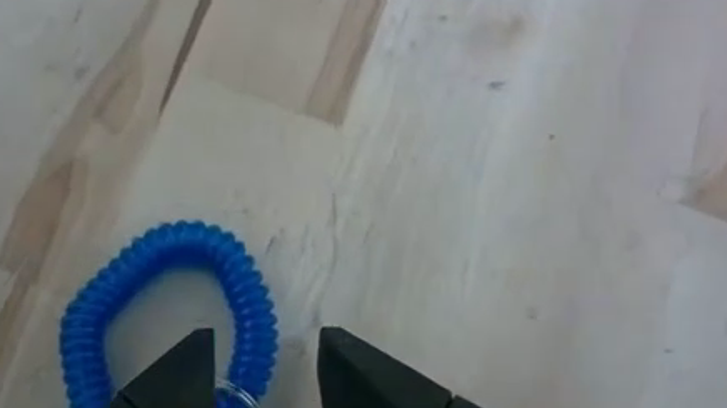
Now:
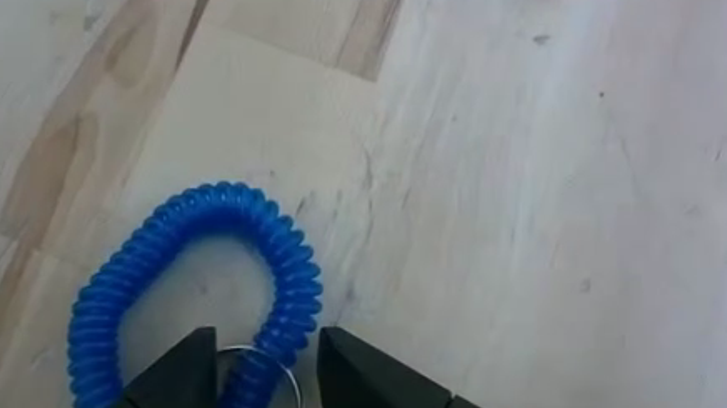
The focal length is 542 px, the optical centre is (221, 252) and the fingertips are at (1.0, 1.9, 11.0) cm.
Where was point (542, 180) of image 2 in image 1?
[495, 216]
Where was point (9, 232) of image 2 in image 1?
[9, 267]
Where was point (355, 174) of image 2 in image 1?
[322, 212]
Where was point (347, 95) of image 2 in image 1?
[315, 139]
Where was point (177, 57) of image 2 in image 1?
[160, 105]
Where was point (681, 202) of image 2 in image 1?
[623, 235]
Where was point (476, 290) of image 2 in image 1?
[431, 317]
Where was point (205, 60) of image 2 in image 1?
[186, 108]
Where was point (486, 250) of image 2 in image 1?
[441, 280]
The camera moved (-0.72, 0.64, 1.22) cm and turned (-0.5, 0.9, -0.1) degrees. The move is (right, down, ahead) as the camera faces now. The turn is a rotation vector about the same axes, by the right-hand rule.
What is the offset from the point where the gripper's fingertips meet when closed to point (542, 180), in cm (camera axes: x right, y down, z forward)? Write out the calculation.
Match in image 1: (495, 216)
Lens distortion: small
Without the rotation = (495, 216) rotated by (0.5, -0.9, 0.1) degrees = (485, 212)
Shift in x = 485 - 542 = -57 px
Pixels from centre = 485 - 221 = 264 px
Depth = (focal length * move right - pixels from centre * move ahead) / shift = (542 * (-0.72) - 264 * 1.22) / (-57) = (-390.24 - 322.08) / (-57) = -712.32 / (-57) = 12.5 cm
Right of the camera = (x - centre x) * depth / focal length = (542 - 221) * 12.5 / 542 = 7.4 cm
Down from the camera = (y - centre y) * depth / focal length = (180 - 252) * 12.5 / 542 = -1.7 cm
Offset = (right, down, depth) - fingertips = (7.4, -1.7, 12.5) - (1.0, 1.9, 11.0) = (6.4, -3.6, 1.5) cm
Between the fingers? no
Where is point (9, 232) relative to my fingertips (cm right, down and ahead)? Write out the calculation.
Match in image 1: (9, 267)
Lens distortion: small
Without the rotation = (9, 267) rotated by (0.5, -0.9, 0.1) degrees = (-1, 262)
Shift in y = 262 - 232 = 30 px
Pixels from centre = 262 - 252 = 10 px
Depth = (focal length * move down - pixels from centre * move ahead) / shift = (542 * 0.64 - 10 * 1.22) / 30 = (346.88 - 12.2) / 30 = 334.68 / 30 = 11.2 cm
Right of the camera = (x - centre x) * depth / focal length = (9 - 221) * 11.2 / 542 = -4.4 cm
Down from the camera = (y - centre y) * depth / focal length = (232 - 252) * 11.2 / 542 = -0.4 cm
Offset = (right, down, depth) - fingertips = (-4.4, -0.4, 11.2) - (1.0, 1.9, 11.0) = (-5.4, -2.3, 0.2) cm
Between the fingers? no
